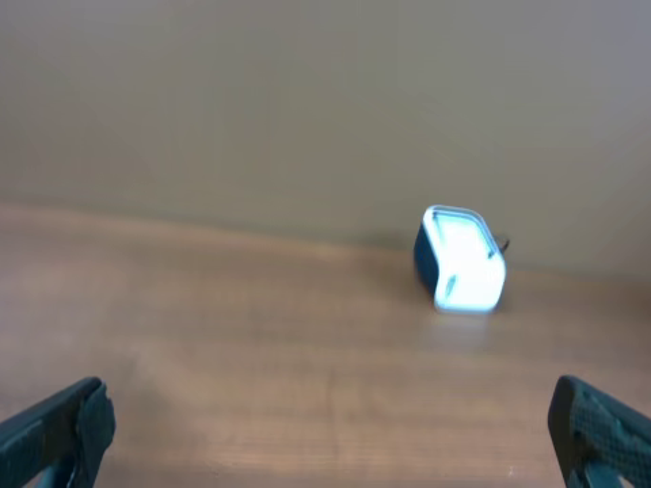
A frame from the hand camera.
- I'm checking: the spot at (202, 193) further than 47 centimetres from the camera? True or false?
- true
- How long would a straight line from the spot at (57, 403) to the spot at (263, 37) be? Round it. Tell me briefly.
- 53 centimetres
- What depth does the camera see the spot at (598, 95) at? Round it. Tell me briefly.
- It's 61 centimetres away.
- Along the viewing direction, how far away is the spot at (57, 403)? Round it. Tell me briefly.
- Depth: 8 centimetres.
- Calculate the distance from the spot at (624, 317) to the spot at (598, 95). Round it. Tell me briefly.
- Just about 32 centimetres.
